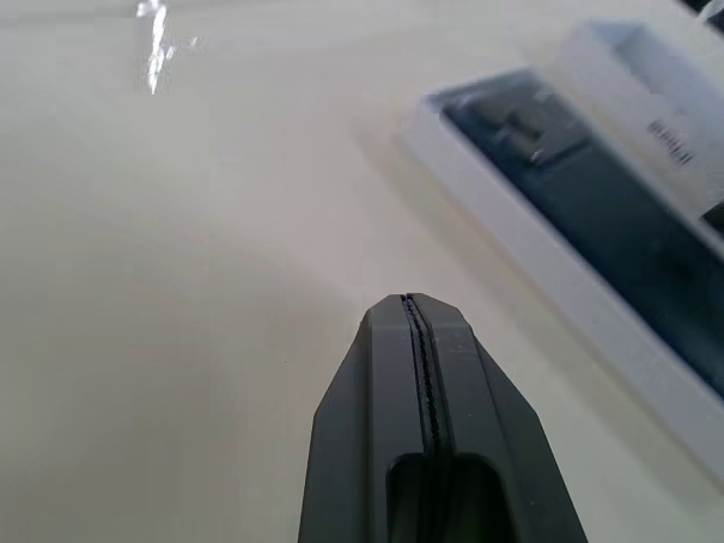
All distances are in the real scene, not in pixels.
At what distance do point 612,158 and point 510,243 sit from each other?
0.07 m

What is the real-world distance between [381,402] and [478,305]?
3.56 inches

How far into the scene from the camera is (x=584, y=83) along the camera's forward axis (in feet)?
0.89

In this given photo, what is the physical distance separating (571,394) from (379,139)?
4.22 inches

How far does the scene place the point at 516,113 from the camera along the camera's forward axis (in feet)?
0.58

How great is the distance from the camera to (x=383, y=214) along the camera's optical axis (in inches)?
6.03

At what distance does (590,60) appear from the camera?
0.27 m

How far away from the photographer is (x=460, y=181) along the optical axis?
0.16 m

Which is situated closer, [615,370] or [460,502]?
[460,502]

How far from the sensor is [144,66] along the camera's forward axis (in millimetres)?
152

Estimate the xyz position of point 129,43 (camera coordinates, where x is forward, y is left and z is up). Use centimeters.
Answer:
(15.5, 7.7, 7.6)

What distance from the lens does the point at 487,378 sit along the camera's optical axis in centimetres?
6.9

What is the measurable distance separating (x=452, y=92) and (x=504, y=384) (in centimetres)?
12.9

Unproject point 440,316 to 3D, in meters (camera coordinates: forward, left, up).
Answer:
(0.081, -0.014, -0.008)

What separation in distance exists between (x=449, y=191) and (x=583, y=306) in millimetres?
60

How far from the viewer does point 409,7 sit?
9.64 inches

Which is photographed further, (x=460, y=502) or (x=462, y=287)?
(x=462, y=287)

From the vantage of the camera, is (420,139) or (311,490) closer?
(311,490)

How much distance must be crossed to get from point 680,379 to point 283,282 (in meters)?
0.12

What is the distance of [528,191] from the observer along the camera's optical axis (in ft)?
0.50

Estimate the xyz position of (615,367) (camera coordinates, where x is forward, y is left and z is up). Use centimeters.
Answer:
(15.0, -8.1, -3.1)
